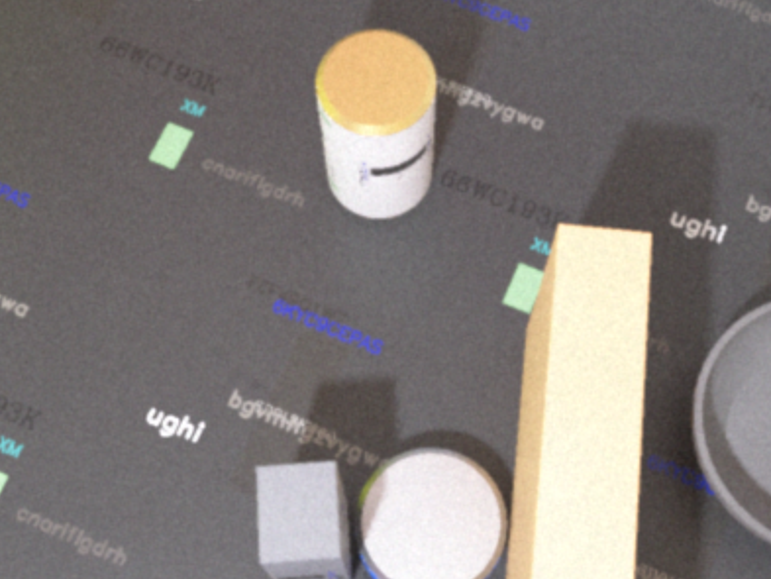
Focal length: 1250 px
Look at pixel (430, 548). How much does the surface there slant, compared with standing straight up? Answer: Approx. 90°.
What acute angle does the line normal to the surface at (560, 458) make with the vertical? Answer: Approx. 0°.
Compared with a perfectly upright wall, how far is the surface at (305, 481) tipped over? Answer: Approx. 90°.
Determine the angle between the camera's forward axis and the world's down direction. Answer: Approx. 20°.
